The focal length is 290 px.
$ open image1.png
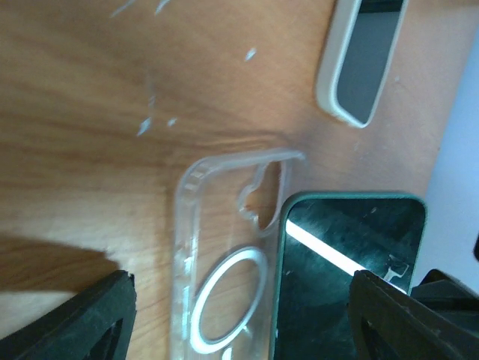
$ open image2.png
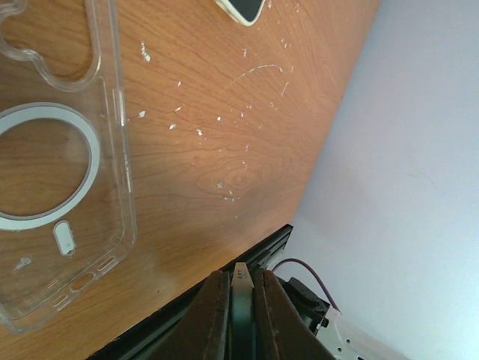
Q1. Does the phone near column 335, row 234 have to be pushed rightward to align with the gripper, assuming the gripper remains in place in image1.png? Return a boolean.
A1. False

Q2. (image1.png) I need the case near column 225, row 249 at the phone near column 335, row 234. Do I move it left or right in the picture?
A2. Right.

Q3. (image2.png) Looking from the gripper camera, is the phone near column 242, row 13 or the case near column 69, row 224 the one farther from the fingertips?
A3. The phone.

